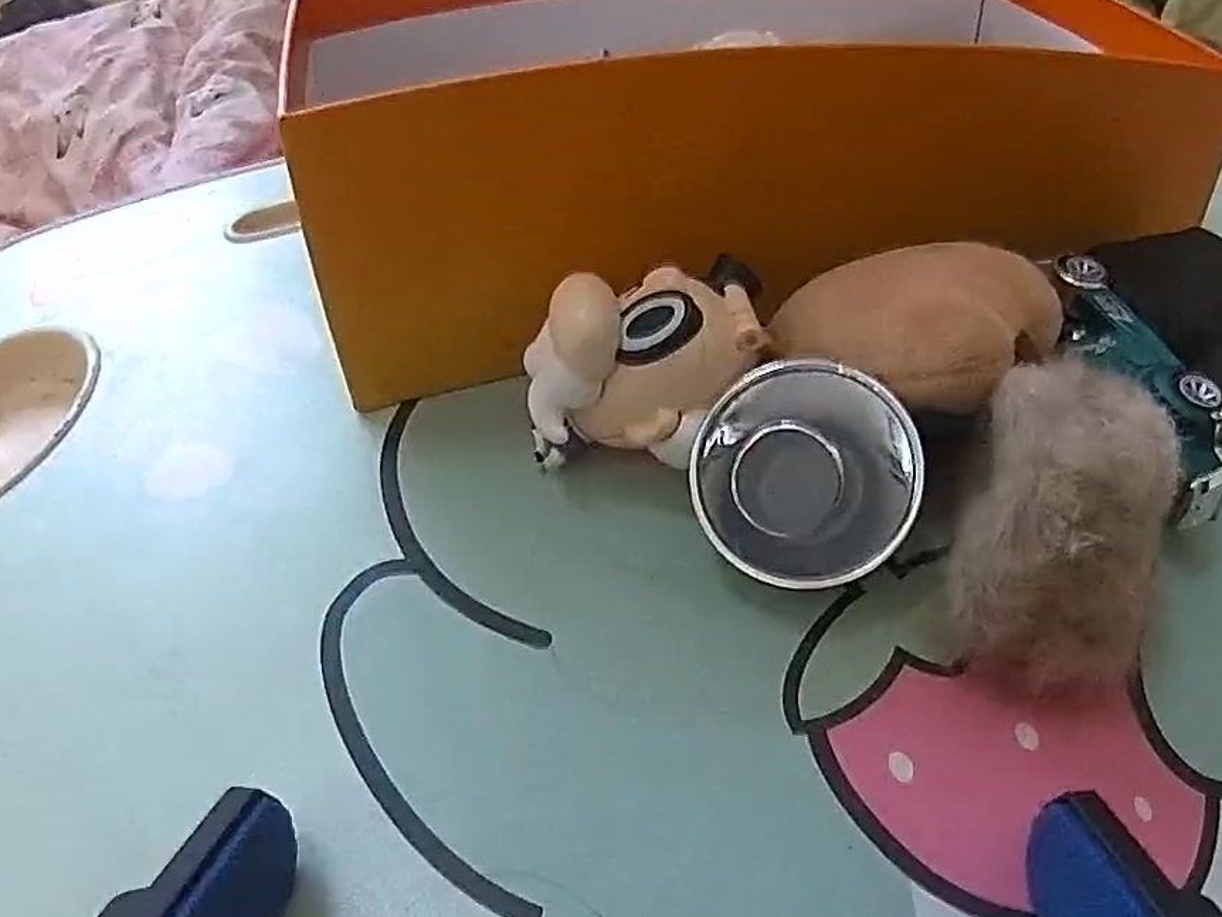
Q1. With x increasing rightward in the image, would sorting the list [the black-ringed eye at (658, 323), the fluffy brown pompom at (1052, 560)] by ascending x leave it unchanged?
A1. yes

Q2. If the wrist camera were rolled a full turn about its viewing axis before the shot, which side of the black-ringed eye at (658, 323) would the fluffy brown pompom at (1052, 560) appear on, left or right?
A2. right

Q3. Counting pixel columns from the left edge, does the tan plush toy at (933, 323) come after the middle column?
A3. yes

